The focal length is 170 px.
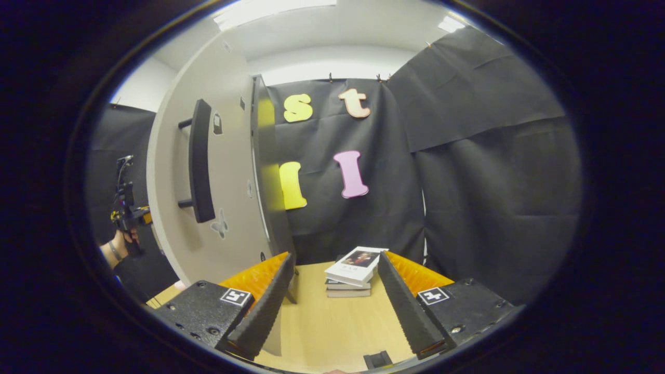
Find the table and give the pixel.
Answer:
(333, 322)

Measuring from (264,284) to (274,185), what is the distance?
1.697 ft

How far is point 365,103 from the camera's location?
0.952 m

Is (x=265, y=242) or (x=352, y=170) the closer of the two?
(x=265, y=242)

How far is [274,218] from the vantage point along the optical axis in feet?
1.570

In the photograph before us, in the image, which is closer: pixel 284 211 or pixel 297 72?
pixel 284 211

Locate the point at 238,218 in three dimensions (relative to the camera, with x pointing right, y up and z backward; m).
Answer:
(-0.175, -0.058, -0.266)

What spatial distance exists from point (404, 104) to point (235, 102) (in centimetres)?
96.5

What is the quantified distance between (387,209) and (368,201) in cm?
13.1

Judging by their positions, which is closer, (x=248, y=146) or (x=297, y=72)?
(x=248, y=146)

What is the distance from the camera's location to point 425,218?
0.891 m

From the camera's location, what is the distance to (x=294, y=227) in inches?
33.88

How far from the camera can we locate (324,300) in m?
0.501

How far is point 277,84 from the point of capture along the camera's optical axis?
0.942 metres

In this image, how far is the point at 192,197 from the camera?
106 mm

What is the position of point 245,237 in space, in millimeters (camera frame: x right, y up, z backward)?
(-170, -103, -278)

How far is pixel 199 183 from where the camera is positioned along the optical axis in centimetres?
11.6

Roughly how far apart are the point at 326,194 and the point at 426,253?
81.3 cm
